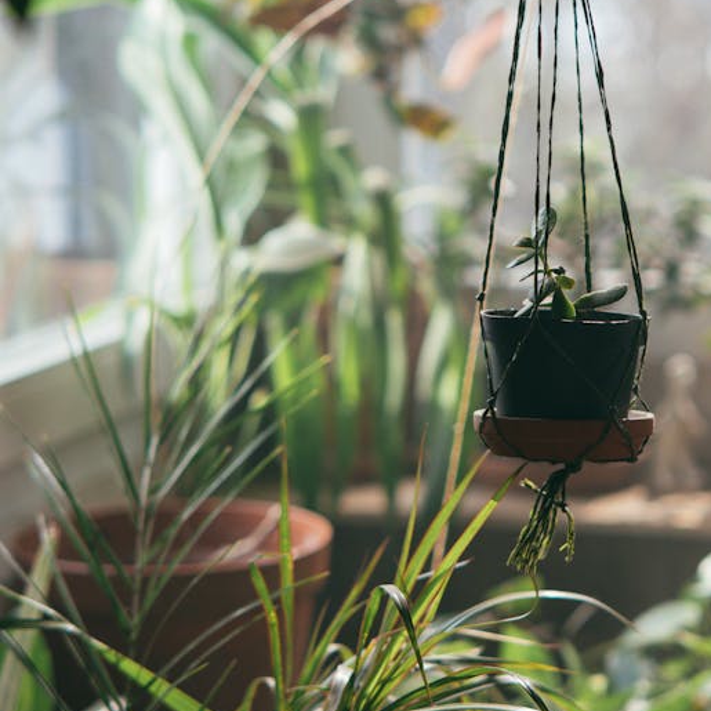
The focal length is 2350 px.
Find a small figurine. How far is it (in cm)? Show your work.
Position in the image: (677, 430)
Edges: (673, 490), (682, 352)
Apparent size = √((682 - 673)² + (490 - 352)²) = 138 px
Physical size ≈ 13.6 cm
Distance = focal length × physical size / apparent size = 2350 × 13.6 / 138 = 231.6 cm
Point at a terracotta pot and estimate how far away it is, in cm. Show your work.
Position in the image: (199, 597)
Edges: (57, 646), (329, 566)
Apparent size = √((329 - 57)² + (646 - 566)²) = 284 px
Physical size ≈ 21.4 cm
Distance = focal length × physical size / apparent size = 2350 × 21.4 / 284 = 177.1 cm
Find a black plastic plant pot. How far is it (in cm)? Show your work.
Position in the image: (562, 365)
Edges: (488, 359), (637, 367)
Apparent size = √((637 - 488)² + (367 - 359)²) = 149 px
Physical size ≈ 8.3 cm
Distance = focal length × physical size / apparent size = 2350 × 8.3 / 149 = 130.9 cm
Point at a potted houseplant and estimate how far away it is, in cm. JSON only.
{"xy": [294, 170], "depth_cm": 218.4}
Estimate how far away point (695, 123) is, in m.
2.512
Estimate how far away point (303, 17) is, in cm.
215.7
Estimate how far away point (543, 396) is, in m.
1.311
